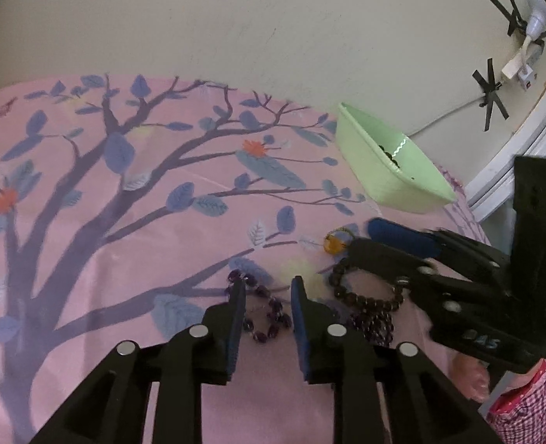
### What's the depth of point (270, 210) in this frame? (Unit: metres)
0.182 m

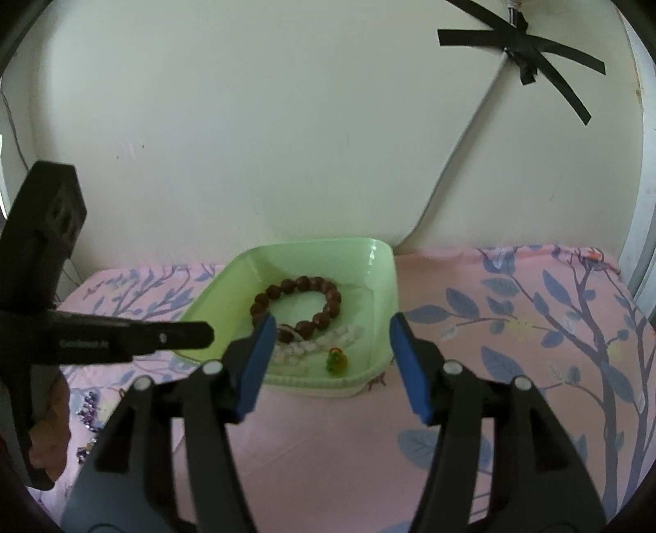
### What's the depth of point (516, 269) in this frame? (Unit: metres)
0.234 m

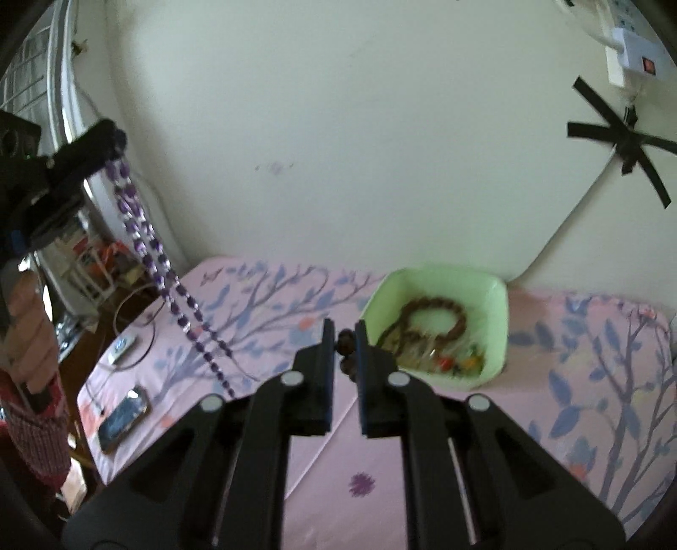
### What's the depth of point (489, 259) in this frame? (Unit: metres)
0.319 m

